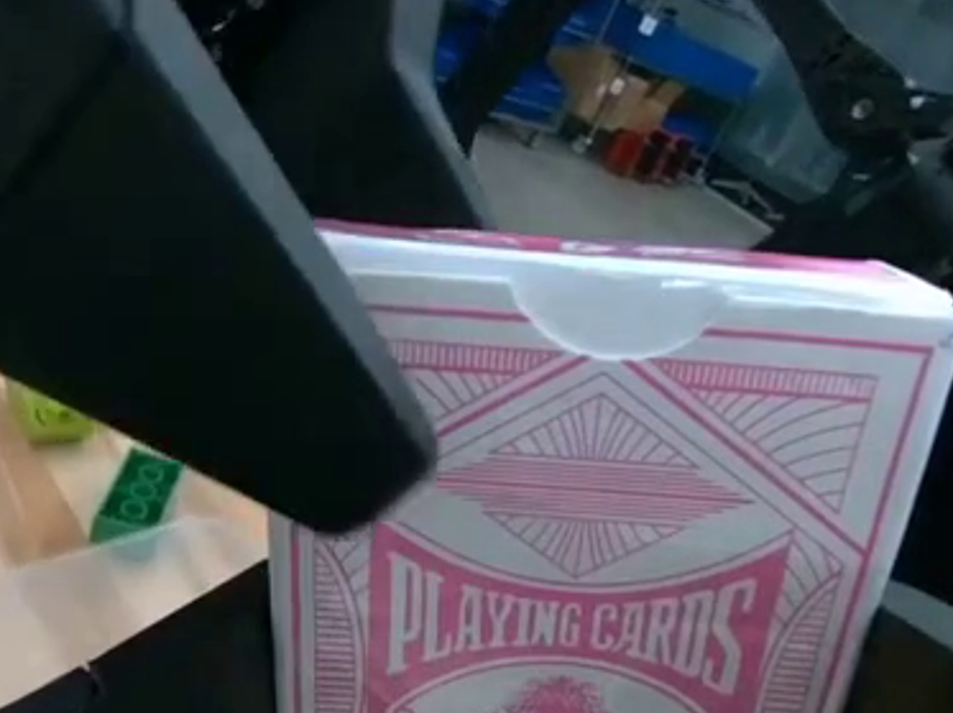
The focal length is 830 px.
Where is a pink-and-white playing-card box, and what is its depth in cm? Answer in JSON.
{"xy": [571, 640], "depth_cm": 8.9}
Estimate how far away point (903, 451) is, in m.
0.082
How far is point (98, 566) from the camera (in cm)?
41.9
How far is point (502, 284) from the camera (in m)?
0.076
